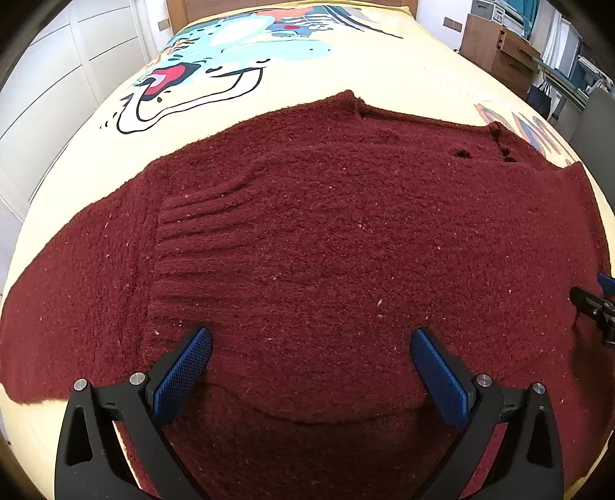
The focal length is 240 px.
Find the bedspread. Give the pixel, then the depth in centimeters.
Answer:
[384, 73], 30.1 centimeters

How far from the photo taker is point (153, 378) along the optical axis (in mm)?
66

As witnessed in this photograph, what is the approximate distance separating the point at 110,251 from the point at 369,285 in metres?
0.18

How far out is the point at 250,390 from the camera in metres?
0.10

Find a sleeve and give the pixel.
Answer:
(69,292)

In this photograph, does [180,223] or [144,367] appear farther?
[180,223]

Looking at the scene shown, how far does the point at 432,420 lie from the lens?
9.6 centimetres

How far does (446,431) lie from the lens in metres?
0.09

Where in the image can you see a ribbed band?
[200, 227]

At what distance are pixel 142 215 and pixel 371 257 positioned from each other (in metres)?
0.16

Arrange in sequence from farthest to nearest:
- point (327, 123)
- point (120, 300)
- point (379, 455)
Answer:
point (327, 123) > point (120, 300) > point (379, 455)

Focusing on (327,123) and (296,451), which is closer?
(296,451)

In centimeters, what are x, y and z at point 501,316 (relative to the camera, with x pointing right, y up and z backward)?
(12.1, -3.6, -11.4)

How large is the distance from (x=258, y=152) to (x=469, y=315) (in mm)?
181

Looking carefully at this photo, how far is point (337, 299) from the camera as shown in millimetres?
122

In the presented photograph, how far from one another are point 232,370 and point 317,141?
0.539 ft

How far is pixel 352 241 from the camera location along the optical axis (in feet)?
0.44

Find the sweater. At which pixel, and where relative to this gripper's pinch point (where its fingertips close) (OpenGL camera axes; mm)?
(327, 230), offset (9, 52, -5)

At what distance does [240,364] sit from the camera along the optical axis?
111mm

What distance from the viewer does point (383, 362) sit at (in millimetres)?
108

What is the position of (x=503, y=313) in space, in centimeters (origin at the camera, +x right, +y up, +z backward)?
(12.3, -3.4, -11.4)
